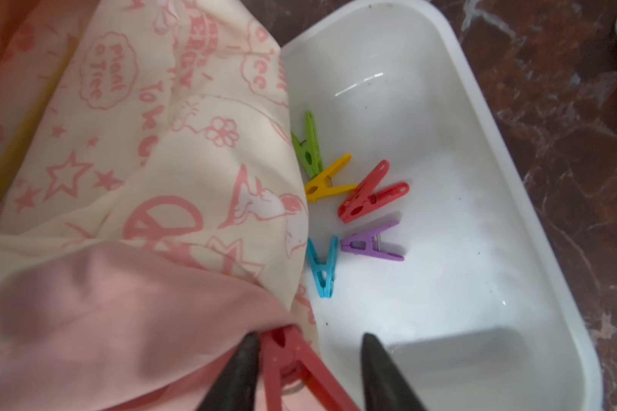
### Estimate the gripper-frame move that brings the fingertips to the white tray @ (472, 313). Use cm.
Right 11.3 cm, then down 5.8 cm, then forward 6.4 cm.

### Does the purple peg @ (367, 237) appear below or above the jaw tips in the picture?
Above.

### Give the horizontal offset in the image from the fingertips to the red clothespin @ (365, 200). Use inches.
Right 1.7 in.

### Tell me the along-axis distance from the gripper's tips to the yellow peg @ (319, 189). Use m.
About 0.135 m.

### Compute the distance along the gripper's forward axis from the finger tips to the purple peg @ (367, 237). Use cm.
About 10.7 cm.

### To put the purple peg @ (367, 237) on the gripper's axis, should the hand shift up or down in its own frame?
Down.

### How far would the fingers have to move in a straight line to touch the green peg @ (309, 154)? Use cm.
About 15.7 cm.

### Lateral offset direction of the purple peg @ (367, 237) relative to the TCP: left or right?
Right.

